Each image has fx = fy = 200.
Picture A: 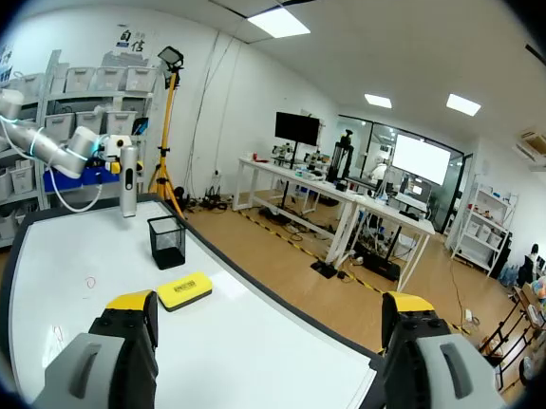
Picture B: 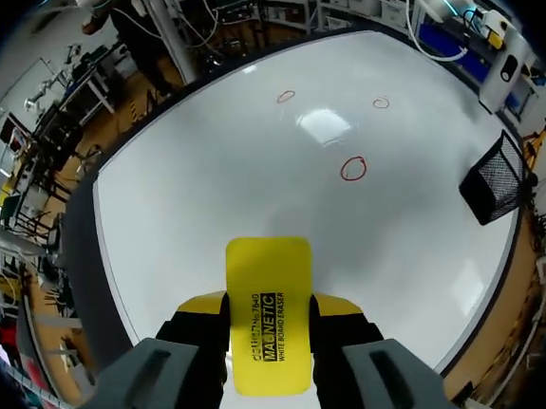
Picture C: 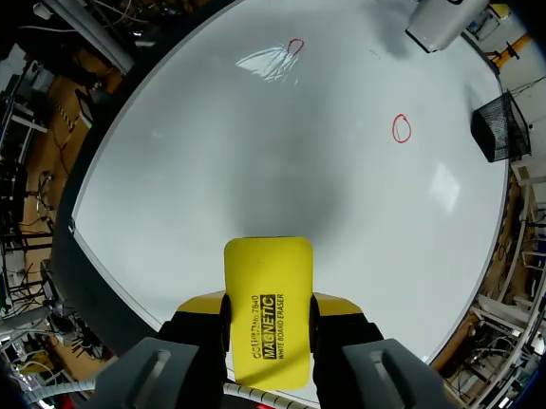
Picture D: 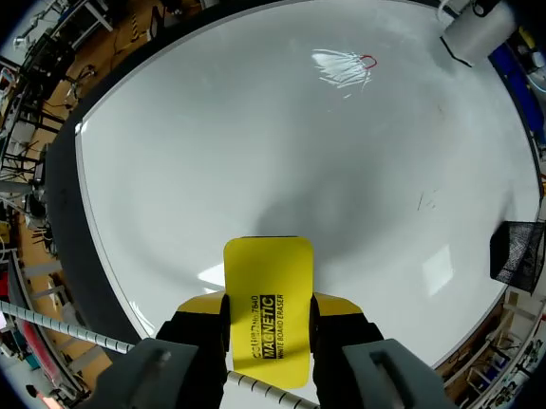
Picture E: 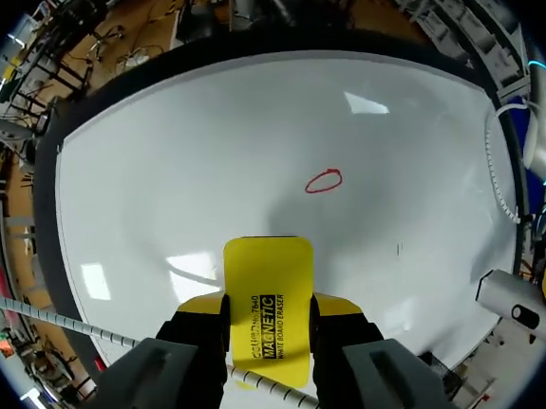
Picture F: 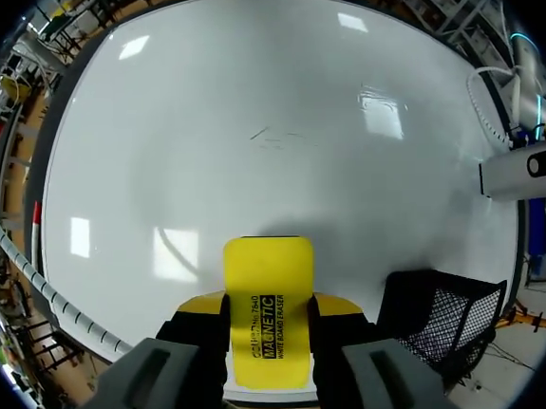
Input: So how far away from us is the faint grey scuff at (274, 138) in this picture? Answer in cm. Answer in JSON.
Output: {"value_cm": 17}
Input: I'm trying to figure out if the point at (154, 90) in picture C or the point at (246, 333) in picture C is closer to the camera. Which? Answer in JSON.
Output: {"value": "point at (246, 333) in picture C"}
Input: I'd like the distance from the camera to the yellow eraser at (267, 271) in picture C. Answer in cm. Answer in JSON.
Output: {"value_cm": 9}
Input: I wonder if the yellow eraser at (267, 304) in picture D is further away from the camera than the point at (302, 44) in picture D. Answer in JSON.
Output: {"value": false}
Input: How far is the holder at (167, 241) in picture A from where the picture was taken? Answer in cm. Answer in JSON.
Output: {"value_cm": 38}
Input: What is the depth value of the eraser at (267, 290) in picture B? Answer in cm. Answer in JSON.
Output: {"value_cm": 9}
